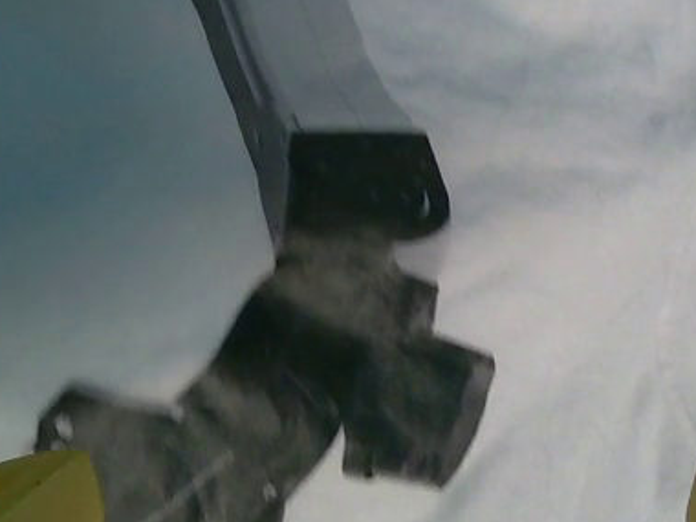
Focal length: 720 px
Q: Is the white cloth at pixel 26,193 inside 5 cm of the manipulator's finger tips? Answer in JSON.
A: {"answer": false}
